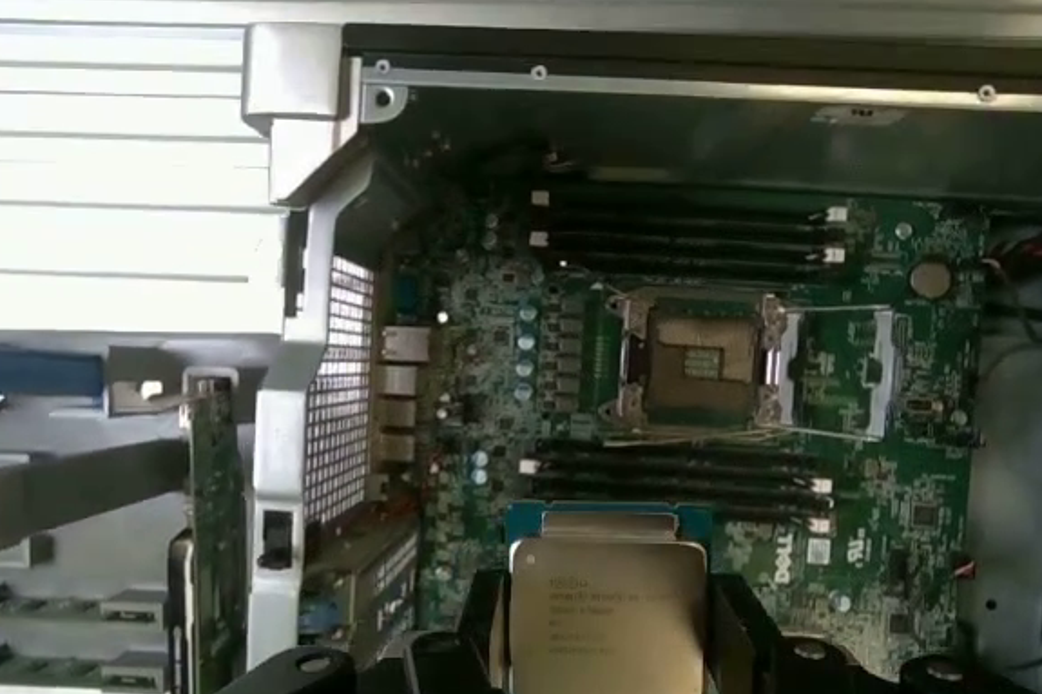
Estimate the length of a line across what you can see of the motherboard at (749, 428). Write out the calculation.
Real span ≈ 30.3 cm
Endpoints: (382, 404), (973, 443)
Span in pixels = √((973 - 382)² + (443 - 404)²) = 592 px
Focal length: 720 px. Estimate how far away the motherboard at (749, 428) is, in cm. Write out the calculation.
Distance from the camera = focal length · real span / span in pixels = 720 · 30.3 / 592 = 36.9 cm
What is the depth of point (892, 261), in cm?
36.8
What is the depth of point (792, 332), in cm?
36.0
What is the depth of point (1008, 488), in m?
0.376
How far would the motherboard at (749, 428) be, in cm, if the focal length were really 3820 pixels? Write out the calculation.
Distance from the camera = focal length · real span / span in pixels = 3820 · 30.3 / 592 = 195.5 cm
